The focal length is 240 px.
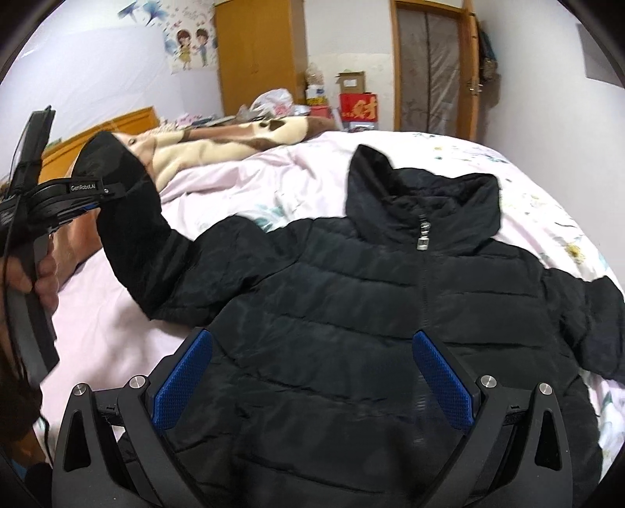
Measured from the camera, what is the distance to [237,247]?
31.3 centimetres

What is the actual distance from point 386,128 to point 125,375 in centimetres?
288.8

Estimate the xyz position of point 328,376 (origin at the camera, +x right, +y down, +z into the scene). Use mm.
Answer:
(15, 101, 197)

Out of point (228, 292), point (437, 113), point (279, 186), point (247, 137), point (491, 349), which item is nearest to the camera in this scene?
point (491, 349)

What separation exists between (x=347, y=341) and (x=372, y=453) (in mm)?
114

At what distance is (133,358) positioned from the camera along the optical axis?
0.241 meters

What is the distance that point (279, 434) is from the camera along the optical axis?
15.2cm

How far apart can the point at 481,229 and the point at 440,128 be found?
2933mm

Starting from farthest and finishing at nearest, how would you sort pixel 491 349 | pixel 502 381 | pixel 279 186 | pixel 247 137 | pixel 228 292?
pixel 247 137
pixel 279 186
pixel 228 292
pixel 491 349
pixel 502 381

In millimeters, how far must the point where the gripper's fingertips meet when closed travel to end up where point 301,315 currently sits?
127

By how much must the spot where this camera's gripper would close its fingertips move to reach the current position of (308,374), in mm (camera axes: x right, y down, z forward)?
(-4, 64, 71)

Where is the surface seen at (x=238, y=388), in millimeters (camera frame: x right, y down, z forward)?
(-66, 113, 188)

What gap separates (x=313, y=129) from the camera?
37.91 inches

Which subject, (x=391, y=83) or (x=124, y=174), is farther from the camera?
(x=391, y=83)

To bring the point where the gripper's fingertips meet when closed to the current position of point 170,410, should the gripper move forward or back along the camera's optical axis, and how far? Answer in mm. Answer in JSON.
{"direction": "back", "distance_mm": 65}

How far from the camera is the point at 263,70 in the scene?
1.722m

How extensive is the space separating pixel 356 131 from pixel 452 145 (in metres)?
1.653

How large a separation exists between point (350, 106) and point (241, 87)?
113.8cm

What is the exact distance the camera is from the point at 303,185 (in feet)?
1.846

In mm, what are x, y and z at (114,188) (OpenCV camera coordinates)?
(-218, -82, 190)

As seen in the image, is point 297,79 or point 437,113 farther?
point 437,113

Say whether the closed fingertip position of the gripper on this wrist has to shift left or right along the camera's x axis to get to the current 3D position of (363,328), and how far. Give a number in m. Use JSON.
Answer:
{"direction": "right", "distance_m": 0.053}

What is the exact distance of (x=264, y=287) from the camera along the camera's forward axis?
0.926ft

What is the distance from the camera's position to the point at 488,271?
267mm

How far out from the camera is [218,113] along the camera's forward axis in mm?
1991

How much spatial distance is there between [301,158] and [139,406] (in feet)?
2.403
